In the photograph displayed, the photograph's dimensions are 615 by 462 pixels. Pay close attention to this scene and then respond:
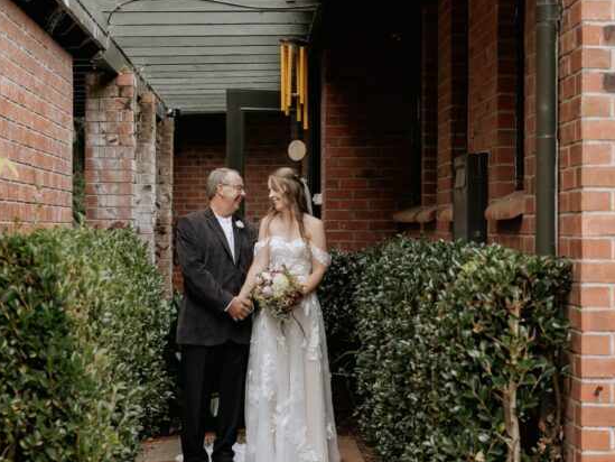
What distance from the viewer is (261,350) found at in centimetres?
658

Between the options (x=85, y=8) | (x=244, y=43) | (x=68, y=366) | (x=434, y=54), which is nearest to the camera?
(x=68, y=366)

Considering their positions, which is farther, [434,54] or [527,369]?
[434,54]

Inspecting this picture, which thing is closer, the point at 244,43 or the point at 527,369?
the point at 527,369

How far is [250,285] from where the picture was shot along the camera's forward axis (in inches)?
257

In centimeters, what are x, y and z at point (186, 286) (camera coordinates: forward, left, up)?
(658, 77, -35)

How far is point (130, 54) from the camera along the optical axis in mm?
9808

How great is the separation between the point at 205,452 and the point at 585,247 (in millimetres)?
3535

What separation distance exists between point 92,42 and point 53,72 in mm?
741

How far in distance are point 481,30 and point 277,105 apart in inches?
149

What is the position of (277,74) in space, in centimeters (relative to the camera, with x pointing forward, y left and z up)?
(1113, 33, 167)

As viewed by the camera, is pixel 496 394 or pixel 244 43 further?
pixel 244 43

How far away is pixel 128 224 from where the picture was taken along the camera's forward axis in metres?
8.65

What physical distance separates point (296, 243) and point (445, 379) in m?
2.47

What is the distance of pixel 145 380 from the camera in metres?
6.88

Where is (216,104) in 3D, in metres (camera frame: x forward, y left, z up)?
(14.51, 1.27, 1.76)

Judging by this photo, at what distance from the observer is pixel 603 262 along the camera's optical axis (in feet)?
12.4

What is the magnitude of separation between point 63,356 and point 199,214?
3.04 m

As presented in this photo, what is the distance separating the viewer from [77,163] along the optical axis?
756 inches

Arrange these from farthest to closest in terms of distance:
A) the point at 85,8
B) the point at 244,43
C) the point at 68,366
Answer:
1. the point at 244,43
2. the point at 85,8
3. the point at 68,366

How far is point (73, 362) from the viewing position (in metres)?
3.73

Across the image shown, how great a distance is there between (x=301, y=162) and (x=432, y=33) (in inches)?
212

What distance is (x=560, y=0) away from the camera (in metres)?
4.08
